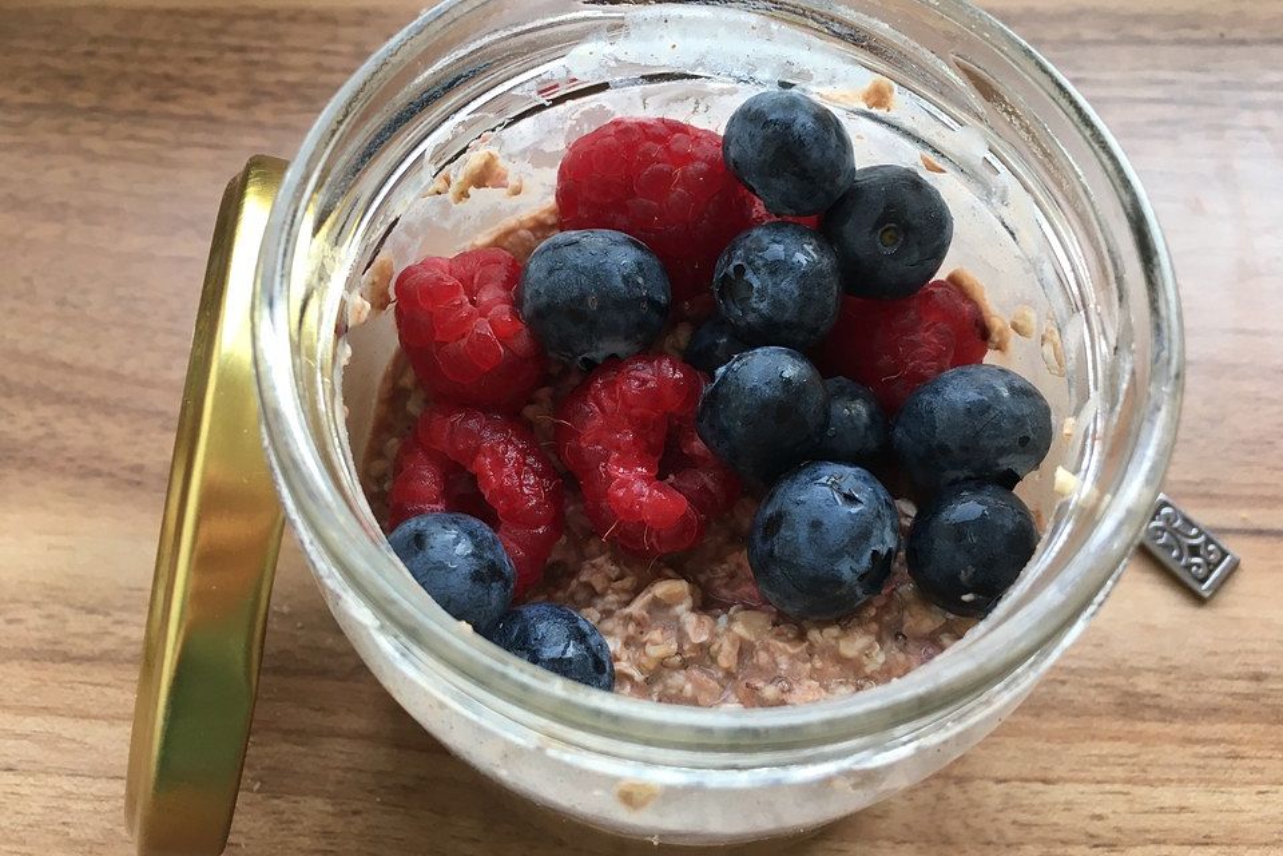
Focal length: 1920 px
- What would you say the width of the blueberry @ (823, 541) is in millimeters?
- 16 mm
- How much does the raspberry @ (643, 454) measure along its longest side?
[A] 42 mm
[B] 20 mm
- [B] 20 mm
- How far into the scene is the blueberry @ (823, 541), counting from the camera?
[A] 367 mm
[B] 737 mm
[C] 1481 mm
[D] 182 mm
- [D] 182 mm
